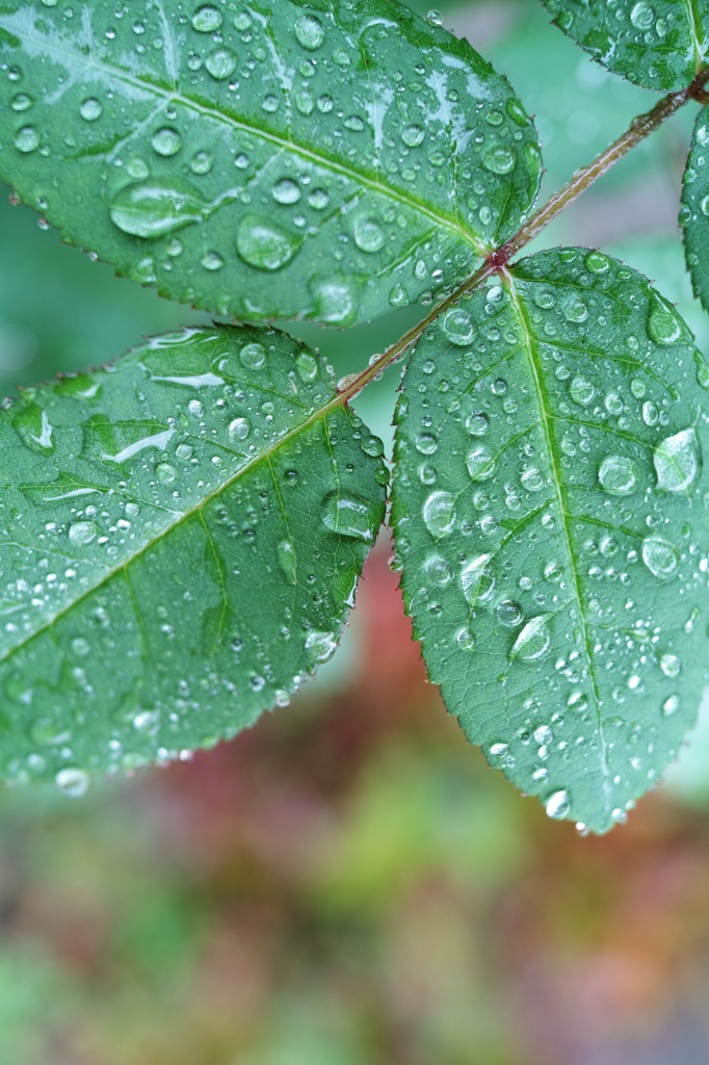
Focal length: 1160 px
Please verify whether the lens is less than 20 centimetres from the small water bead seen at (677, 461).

yes

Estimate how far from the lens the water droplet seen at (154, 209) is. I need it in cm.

8

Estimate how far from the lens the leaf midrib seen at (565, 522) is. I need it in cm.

9

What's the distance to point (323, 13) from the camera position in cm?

8

